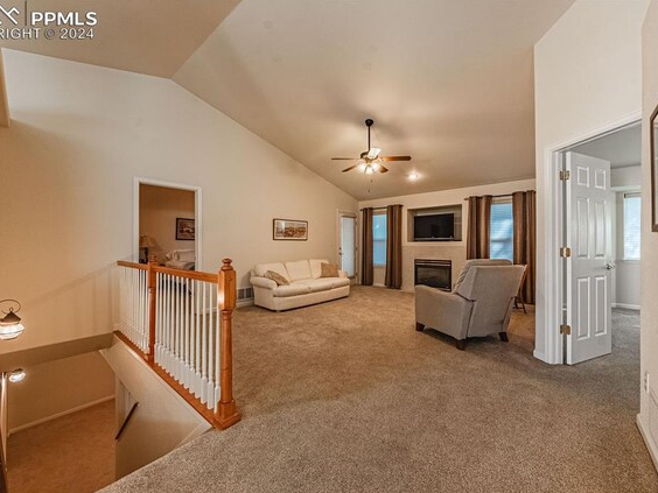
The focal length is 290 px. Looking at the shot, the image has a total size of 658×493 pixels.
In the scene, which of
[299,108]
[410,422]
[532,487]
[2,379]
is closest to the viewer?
[532,487]

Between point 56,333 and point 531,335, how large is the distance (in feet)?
18.3

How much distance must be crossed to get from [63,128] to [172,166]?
1203 millimetres

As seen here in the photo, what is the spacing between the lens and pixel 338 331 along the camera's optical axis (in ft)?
12.2

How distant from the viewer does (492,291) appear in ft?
10.2

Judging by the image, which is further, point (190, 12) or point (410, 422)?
point (190, 12)

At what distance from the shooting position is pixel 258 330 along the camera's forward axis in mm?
3797

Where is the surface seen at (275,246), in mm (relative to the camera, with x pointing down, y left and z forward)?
(2, 1062, 5768)

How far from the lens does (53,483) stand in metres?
3.35

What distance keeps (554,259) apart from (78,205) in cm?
513

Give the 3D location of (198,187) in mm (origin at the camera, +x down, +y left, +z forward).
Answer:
(-933, 2047, 4534)

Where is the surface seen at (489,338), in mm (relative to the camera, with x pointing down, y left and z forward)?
(1084, -1882, 3448)

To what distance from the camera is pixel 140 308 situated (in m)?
3.00

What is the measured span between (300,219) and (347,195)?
1.73 metres

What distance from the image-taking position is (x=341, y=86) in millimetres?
3744

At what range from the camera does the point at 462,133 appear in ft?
14.2

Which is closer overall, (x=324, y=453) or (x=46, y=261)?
(x=324, y=453)

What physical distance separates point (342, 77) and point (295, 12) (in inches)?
35.2

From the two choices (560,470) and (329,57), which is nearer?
(560,470)

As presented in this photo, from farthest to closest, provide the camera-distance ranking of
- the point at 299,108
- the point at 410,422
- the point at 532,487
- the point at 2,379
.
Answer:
1. the point at 299,108
2. the point at 2,379
3. the point at 410,422
4. the point at 532,487

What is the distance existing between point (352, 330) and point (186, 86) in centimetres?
428

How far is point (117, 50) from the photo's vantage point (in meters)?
3.37

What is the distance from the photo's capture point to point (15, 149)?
3.05 m
